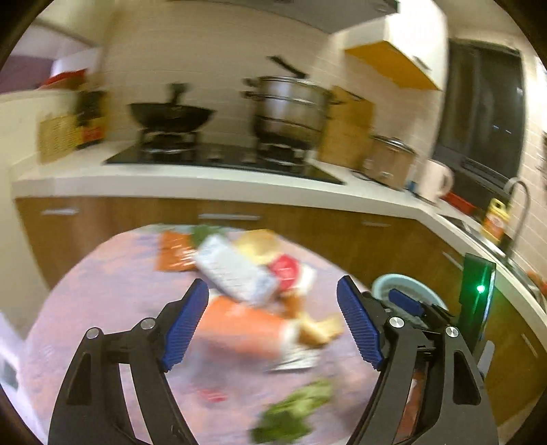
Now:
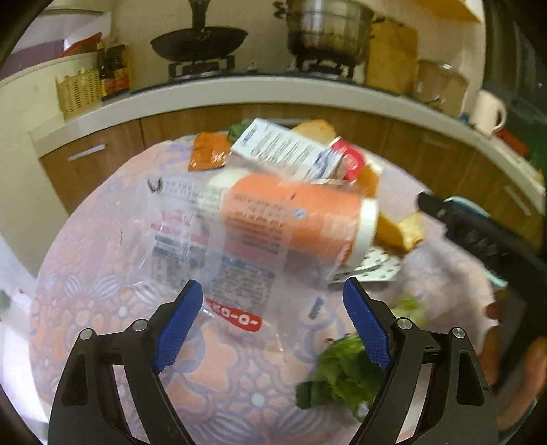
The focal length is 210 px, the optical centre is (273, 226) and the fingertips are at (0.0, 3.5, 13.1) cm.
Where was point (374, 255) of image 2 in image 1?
[298, 351]
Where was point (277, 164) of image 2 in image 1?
[229, 279]
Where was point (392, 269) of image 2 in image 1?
[312, 359]
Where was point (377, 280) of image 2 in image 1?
[299, 367]
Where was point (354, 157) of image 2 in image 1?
[290, 268]
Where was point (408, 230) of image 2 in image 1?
[327, 328]
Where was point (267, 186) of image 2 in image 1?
[222, 304]
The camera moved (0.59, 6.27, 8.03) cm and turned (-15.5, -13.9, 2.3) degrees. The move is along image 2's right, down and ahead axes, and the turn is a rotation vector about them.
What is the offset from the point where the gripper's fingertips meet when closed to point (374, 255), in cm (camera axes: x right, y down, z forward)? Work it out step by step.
Same point in image 1: (298, 351)
Lens distortion: too large to triangulate
Estimated depth ≈ 16.3 cm
Right of the camera ≈ 8.6 cm
Down from the camera ≈ 2.5 cm
Offset = (right, down, depth) − fingertips = (8.6, 2.5, 16.3) − (0.0, 3.5, 13.1) = (8.6, -1.0, 3.2) cm
Would closing now pinch that exact spot? no
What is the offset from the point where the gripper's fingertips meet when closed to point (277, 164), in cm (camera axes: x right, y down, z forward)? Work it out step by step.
Same point in image 1: (229, 279)
Lens distortion: too large to triangulate
Estimated depth ≈ 21.3 cm
Right of the camera ≈ 0.4 cm
Down from the camera ≈ -6.6 cm
Offset = (right, down, depth) − fingertips = (0.4, -6.6, 21.3) − (0.0, 3.5, 13.1) = (0.4, -10.1, 8.2) cm
Would closing now pinch that exact spot? no
